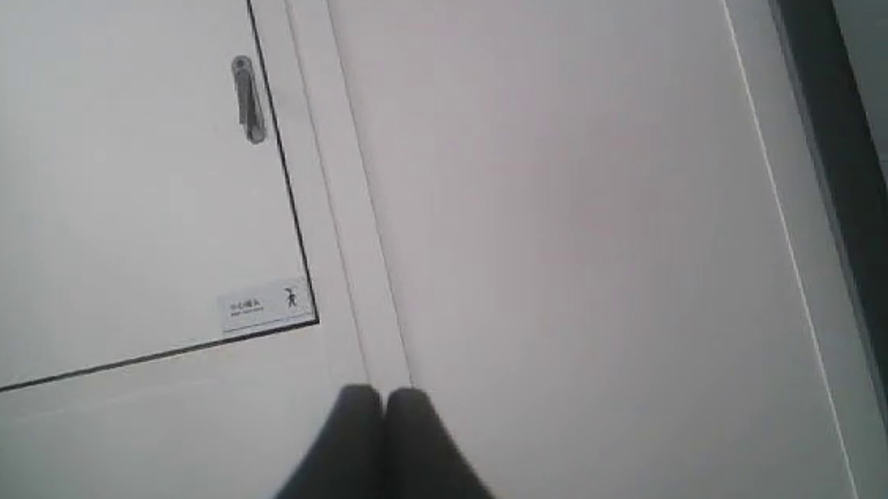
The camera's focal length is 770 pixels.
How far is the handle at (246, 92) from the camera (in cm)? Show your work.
True size ≈ 13.5 cm
Edges: (239, 55), (256, 143)
Size in pixels = √((256 − 239)² + (143 − 55)²) = 90 px
Distance = focal length × true size ÷ size in pixels = 770 × 13.5 ÷ 90 = 115.5 cm
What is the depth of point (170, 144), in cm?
122.7
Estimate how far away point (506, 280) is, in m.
1.165
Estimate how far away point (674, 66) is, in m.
1.139
